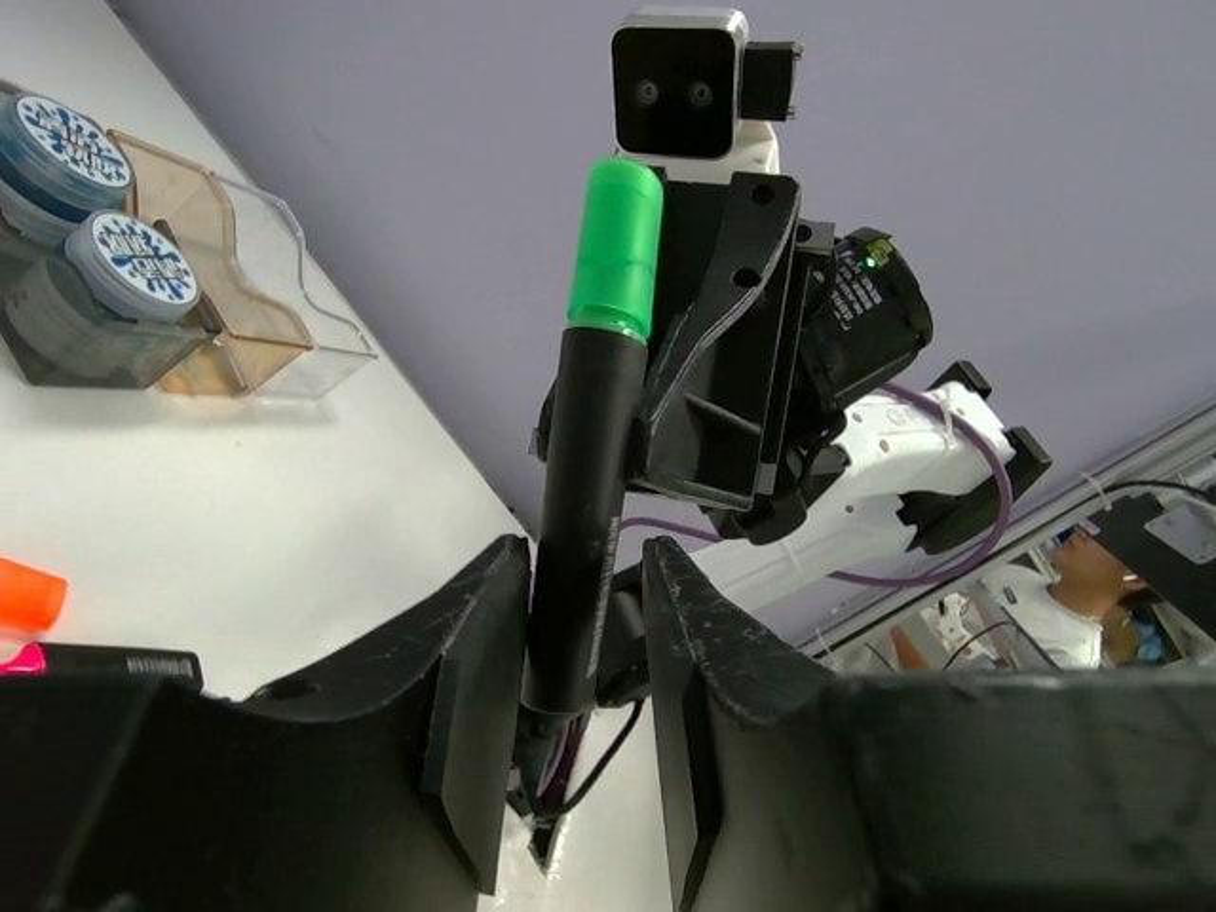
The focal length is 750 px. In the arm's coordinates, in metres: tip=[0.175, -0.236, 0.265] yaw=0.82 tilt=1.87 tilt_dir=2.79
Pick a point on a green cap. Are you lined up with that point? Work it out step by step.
Green cap: at (622, 213)
Where the gripper would land if it went straight down: (584, 547)
Gap right in the picture: about -0.044 m, after correcting for the viewing angle (in raw pixels, the point is right of the landing spot)
Gap up in the picture: about 0.018 m
Picture right, in the arm's axes = (cos(yaw), sin(yaw)) = (cos(0.82), sin(0.82)) = (0.682, 0.731)
Picture up, in the arm's axes = (-sin(yaw), cos(yaw)) = (-0.731, 0.682)
Move = gap right * picture right + gap up * picture up = -0.044 * (0.682, 0.731) + 0.018 * (-0.731, 0.682) = (-0.043, -0.020) m
New position = tip + move = (0.175, -0.236) + (-0.043, -0.020) = (0.132, -0.256) m
Length of the move = sqrt((-0.043)^2 + (-0.020)^2) = 0.047 m
Lined up (within 0.02 m)? 0.047 >= 0.02, so no
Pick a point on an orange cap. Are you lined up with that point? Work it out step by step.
Orange cap: at (31, 593)
Where the gripper would land if it went straight down: (584, 547)
Gap right in the picture: about -0.073 m
Gap up in the picture: about 0.132 m, after correcting for the viewing angle (in raw pixels, the point is below the landing spot)
Picture right, in the arm's axes = (cos(yaw), sin(yaw)) = (cos(0.82), sin(0.82)) = (0.682, 0.731)
Picture up, in the arm's axes = (-sin(yaw), cos(yaw)) = (-0.731, 0.682)
Move = gap right * picture right + gap up * picture up = -0.073 * (0.682, 0.731) + 0.132 * (-0.731, 0.682) = (-0.146, 0.037) m
New position = tip + move = (0.175, -0.236) + (-0.146, 0.037) = (0.029, -0.199) m
Length of the move = sqrt((-0.146)^2 + 0.037^2) = 0.151 m
Lined up (within 0.02 m)? 0.151 >= 0.02, so no
